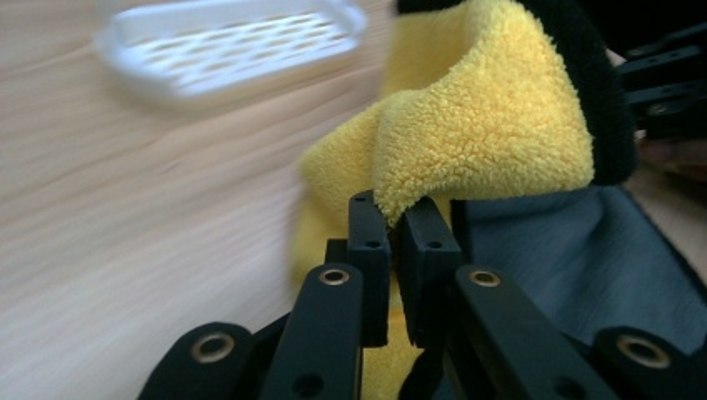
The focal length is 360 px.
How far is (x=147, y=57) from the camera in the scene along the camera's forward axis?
20.5cm

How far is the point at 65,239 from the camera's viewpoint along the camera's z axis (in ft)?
0.48

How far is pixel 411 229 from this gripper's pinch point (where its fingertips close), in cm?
2.5

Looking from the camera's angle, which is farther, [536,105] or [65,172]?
[65,172]

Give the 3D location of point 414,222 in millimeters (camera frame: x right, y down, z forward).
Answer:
(15, 6, 91)

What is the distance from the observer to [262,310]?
0.15m

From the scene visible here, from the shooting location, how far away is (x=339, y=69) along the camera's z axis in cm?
26.2

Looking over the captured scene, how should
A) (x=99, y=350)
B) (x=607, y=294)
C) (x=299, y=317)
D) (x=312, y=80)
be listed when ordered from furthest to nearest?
(x=312, y=80) → (x=607, y=294) → (x=99, y=350) → (x=299, y=317)

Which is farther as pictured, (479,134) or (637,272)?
(637,272)

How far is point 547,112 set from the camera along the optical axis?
3.76 inches

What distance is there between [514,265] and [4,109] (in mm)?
267

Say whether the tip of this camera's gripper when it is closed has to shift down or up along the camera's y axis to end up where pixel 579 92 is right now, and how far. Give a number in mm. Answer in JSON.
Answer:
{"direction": "up", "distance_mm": 37}

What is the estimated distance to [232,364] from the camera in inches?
2.14

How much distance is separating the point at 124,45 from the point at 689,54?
0.31m

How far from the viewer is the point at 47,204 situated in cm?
15.5

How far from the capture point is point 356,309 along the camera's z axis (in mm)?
63

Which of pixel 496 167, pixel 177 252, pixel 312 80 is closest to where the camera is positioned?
pixel 496 167

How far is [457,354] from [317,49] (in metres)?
0.23

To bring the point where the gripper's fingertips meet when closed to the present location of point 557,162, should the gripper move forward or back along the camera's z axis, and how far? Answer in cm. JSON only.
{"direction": "back", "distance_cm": 2.0}

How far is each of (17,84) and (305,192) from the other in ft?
0.54

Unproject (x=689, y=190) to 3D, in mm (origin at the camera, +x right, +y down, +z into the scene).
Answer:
(251, -7, 268)

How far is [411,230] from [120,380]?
0.374 feet

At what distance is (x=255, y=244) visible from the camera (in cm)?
16.5

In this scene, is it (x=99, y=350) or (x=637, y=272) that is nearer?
(x=99, y=350)

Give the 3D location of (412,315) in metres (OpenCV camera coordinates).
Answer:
(0.014, 0.027, 0.084)

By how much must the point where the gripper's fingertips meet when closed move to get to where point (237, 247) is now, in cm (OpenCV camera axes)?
(-6.2, 1.4, 4.8)

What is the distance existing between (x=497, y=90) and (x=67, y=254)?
0.554ft
